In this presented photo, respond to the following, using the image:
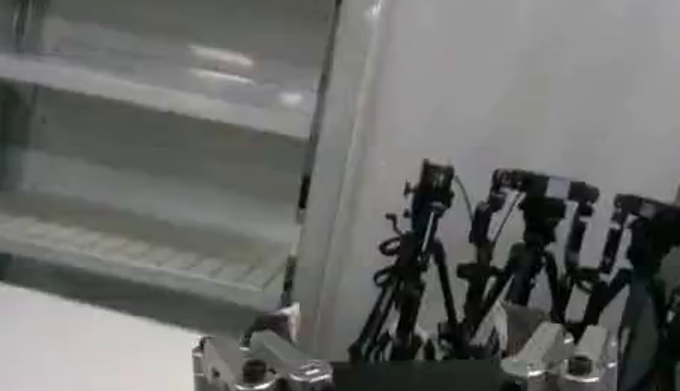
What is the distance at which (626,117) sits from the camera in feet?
4.77

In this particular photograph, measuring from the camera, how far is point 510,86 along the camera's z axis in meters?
1.48

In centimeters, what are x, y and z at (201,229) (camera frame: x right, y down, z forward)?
(-38.2, 9.7, 142.4)

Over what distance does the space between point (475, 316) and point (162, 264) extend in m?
0.71

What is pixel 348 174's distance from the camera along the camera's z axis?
1.51 metres

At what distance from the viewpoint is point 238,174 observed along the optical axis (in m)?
1.42

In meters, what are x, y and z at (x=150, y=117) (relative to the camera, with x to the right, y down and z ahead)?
(-0.522, -0.215, 1.443)

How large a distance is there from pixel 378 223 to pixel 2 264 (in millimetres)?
1076

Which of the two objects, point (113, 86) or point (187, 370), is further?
point (113, 86)

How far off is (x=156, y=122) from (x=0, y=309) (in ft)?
2.79

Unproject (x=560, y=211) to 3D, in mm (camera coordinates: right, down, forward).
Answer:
(506, 37, 1090)

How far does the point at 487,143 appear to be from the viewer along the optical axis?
4.957 ft

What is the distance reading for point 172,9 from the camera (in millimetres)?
1420

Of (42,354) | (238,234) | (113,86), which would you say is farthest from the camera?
(238,234)

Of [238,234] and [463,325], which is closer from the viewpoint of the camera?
[463,325]

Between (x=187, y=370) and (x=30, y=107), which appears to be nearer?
(x=187, y=370)

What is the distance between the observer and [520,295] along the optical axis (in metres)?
1.11

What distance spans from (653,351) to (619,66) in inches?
33.66

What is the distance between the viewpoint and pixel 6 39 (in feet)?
4.66

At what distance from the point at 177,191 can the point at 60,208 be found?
295 mm

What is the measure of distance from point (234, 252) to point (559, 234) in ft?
2.73

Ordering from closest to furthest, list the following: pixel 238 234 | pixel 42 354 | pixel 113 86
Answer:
pixel 42 354 < pixel 113 86 < pixel 238 234

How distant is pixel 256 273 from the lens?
117.1cm
